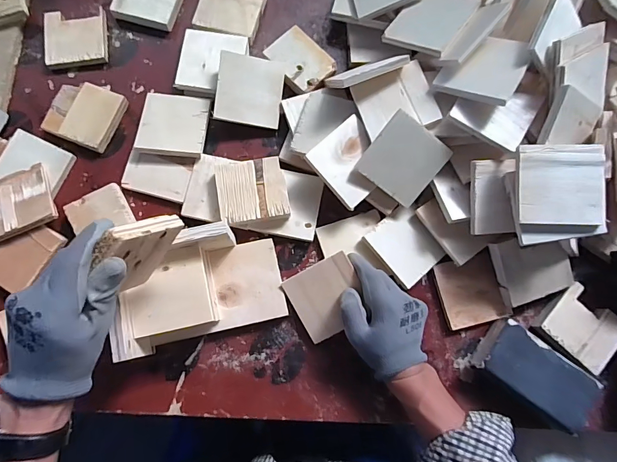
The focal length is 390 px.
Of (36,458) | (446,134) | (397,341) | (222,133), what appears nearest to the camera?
(36,458)

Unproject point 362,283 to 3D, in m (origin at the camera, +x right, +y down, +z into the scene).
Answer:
(0.064, 0.064, 0.479)

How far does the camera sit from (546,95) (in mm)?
498

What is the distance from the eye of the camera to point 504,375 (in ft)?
1.573

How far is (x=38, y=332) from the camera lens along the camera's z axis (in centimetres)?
28.6

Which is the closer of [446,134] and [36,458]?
[36,458]

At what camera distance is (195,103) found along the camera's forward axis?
55.0 cm

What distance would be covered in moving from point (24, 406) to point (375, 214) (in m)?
0.432

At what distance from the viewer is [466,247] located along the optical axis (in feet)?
1.693

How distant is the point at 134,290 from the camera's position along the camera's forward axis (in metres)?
0.435

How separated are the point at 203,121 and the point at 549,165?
0.431m

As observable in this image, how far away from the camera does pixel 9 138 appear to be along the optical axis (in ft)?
1.728

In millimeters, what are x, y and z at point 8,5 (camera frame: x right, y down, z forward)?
(-446, -335, 564)

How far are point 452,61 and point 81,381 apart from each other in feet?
1.708

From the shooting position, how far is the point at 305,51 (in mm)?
565

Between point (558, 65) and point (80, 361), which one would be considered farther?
point (558, 65)

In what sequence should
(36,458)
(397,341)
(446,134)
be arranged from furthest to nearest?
(446,134) → (397,341) → (36,458)

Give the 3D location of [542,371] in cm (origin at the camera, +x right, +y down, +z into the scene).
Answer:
(28.3, 17.2, 49.3)

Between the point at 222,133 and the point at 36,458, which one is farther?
the point at 222,133

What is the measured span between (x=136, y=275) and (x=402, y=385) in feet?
1.026

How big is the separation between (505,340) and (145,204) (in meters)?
0.495

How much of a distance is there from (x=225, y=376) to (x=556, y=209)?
43.6cm

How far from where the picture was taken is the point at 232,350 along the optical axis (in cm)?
49.7
